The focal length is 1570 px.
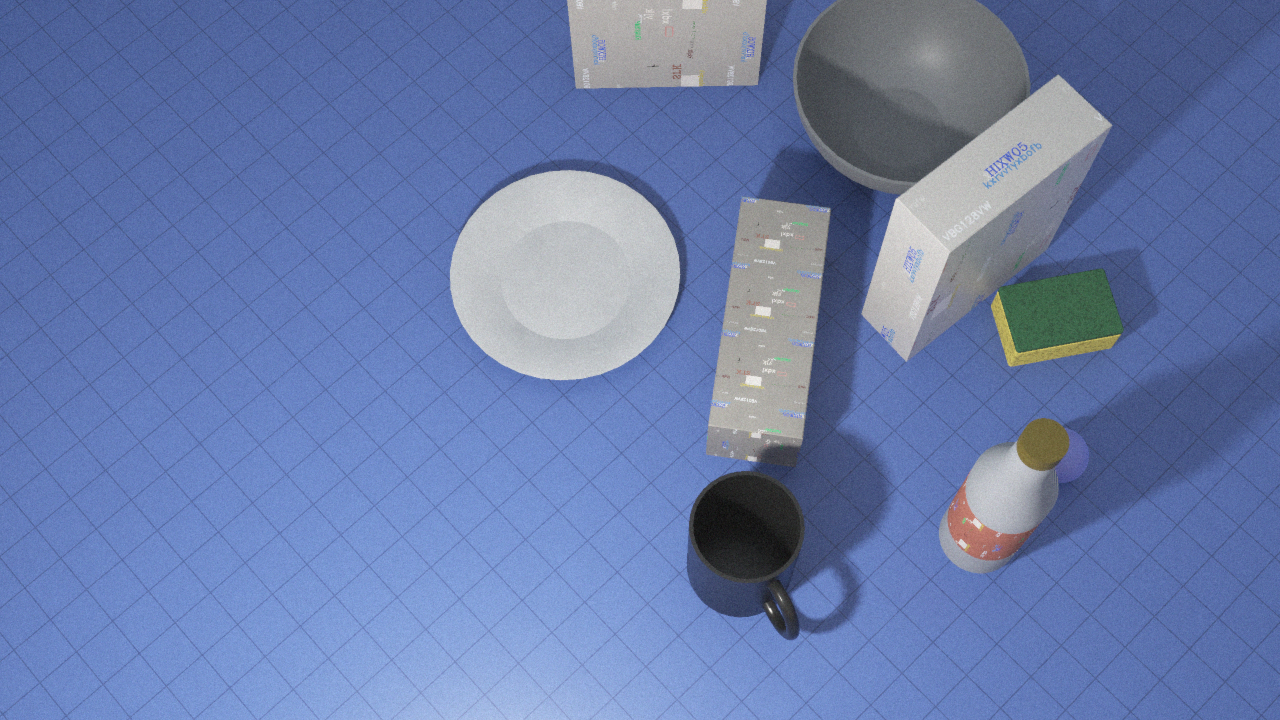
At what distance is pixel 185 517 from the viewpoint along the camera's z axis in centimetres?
122.5

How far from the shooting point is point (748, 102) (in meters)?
1.353

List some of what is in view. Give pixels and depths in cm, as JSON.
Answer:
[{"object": "plate", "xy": [565, 275], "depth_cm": 129.2}, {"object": "box", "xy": [768, 332], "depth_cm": 119.8}]

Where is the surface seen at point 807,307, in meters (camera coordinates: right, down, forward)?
(0.129, -0.040, 1.205)

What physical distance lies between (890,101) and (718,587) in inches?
18.66

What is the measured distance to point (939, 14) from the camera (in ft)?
4.336

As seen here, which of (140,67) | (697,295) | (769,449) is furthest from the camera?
(140,67)

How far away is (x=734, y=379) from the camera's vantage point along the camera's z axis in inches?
46.61

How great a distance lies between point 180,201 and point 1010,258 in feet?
2.255

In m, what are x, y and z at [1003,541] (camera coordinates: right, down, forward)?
(0.257, 0.129, 1.111)

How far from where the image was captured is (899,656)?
117.8 cm

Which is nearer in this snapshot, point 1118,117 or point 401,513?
point 401,513

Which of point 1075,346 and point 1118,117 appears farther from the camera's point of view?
point 1118,117

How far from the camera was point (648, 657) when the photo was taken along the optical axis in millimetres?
1180

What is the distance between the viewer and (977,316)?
127.8cm

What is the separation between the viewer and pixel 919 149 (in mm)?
1330

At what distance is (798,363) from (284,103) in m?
0.513

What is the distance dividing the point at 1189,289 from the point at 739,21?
0.428 meters
